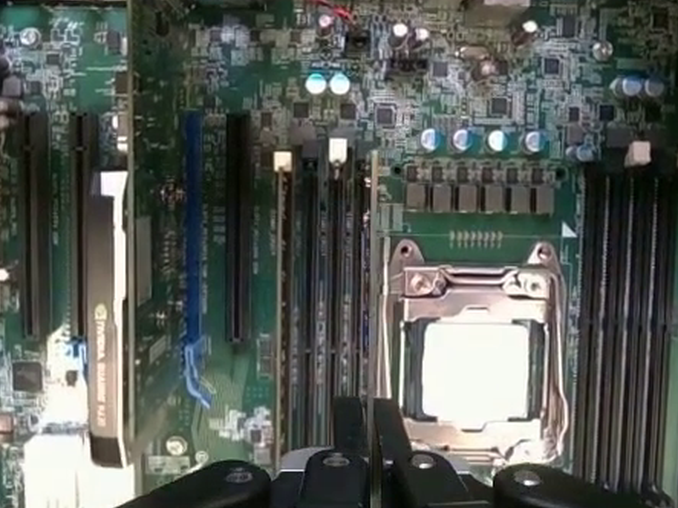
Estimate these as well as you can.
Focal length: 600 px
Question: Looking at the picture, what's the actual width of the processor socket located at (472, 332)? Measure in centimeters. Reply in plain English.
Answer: A grasp on the processor socket located at (472, 332) requires a jaw opening of about 7.1 centimeters.

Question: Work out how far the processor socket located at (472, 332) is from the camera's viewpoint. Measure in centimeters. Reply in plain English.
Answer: The distance between the lens and the processor socket located at (472, 332) is 24.1 centimeters.

